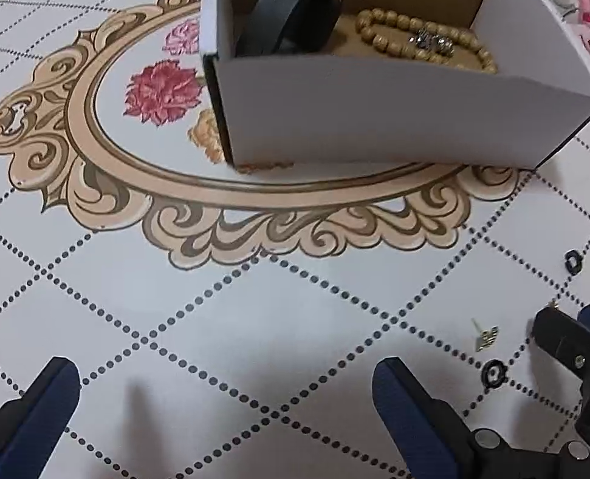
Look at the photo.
I need the actual distance from point (378, 188) to point (349, 19), not the on-screen one. Answer in centimeters. Tell me briefly.
12.1 cm
I need the actual distance from point (459, 16) to point (141, 300), not the on-screen one. Answer in centimeters. Tell me briefly.
26.5 cm
I need the actual distance from point (27, 132) to point (452, 34), not the on-screen one. Answer in centimeters. Tell me briefly.
27.5 cm
Which one is more in the foreground, point (459, 16) or point (378, 188)? Tell me briefly.
Should be point (378, 188).
Need to know how much deeper point (27, 132) is than point (141, 300). Answer in centimeters. Tell me briefly.
2.3 cm more distance.
